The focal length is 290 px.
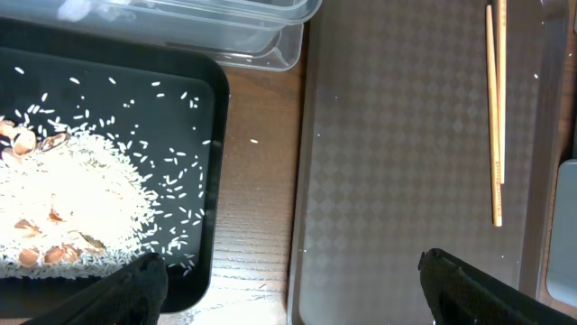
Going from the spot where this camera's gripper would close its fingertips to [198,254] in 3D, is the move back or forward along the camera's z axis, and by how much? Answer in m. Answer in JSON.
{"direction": "forward", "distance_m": 0.152}

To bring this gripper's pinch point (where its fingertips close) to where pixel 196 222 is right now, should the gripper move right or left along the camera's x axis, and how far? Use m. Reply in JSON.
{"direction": "left", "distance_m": 0.079}

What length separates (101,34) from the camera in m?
0.218

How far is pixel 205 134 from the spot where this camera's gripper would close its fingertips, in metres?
0.175

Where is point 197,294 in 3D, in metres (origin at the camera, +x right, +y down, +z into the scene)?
(-0.073, 0.104, 0.231)

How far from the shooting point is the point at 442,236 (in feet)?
1.021

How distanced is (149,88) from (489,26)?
348mm

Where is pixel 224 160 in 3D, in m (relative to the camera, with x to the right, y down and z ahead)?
(-0.057, -0.002, 0.252)

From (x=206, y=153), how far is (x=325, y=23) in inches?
6.23

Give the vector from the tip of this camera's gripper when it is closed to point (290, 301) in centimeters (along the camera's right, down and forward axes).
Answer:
(0.1, 9.5, 17.5)

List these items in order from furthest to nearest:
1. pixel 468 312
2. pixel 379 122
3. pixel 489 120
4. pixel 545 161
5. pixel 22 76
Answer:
pixel 545 161 → pixel 489 120 → pixel 379 122 → pixel 22 76 → pixel 468 312

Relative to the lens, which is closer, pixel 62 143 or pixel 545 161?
pixel 62 143

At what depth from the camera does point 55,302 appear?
0.212 metres

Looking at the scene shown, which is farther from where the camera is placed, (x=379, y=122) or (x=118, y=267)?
(x=379, y=122)

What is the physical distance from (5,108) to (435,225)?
38.7cm

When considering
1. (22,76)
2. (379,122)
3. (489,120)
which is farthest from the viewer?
(489,120)

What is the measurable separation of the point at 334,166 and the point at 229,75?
0.407 feet

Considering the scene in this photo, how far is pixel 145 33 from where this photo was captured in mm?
222

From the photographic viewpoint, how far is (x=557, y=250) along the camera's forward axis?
13.68 inches

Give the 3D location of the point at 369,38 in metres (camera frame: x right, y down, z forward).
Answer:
(0.075, -0.119, 0.279)

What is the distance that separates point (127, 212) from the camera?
0.762 feet

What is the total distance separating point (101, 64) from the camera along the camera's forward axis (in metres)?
0.222

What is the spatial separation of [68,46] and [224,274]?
21.2cm

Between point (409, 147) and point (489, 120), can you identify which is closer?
point (409, 147)

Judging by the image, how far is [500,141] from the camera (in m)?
0.323

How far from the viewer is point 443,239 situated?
312 millimetres

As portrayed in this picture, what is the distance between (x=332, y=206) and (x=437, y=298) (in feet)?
0.645
